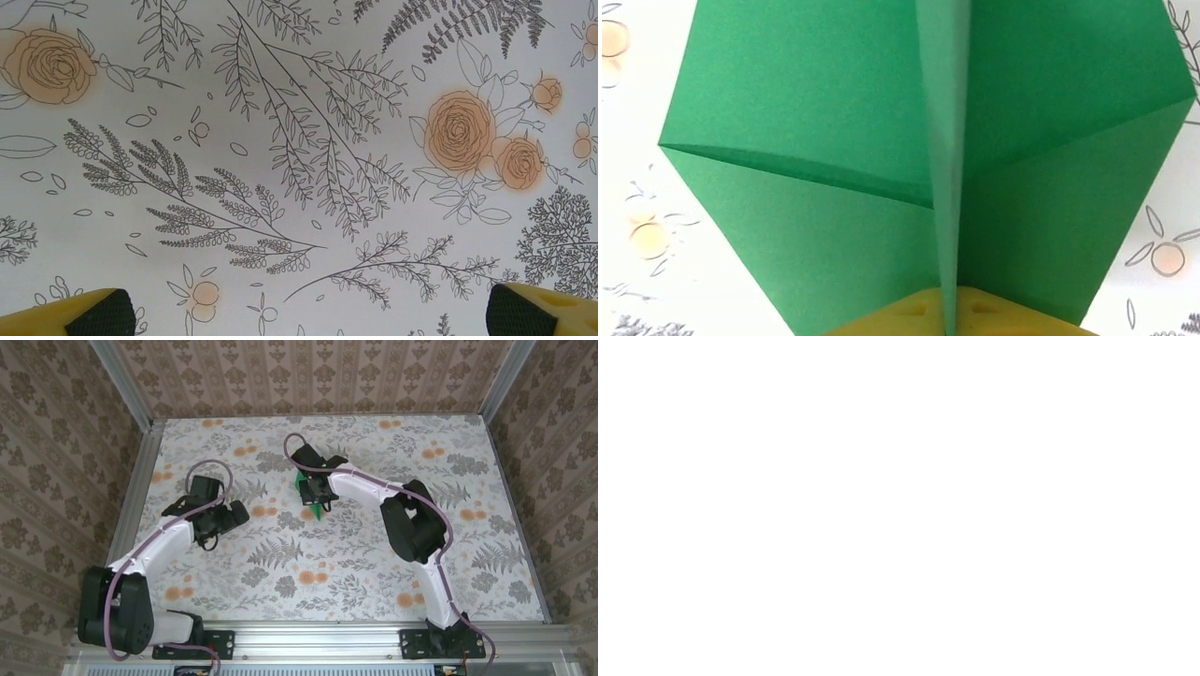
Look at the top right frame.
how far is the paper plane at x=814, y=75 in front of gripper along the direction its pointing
about 0.005 meters
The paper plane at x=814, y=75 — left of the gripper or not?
yes
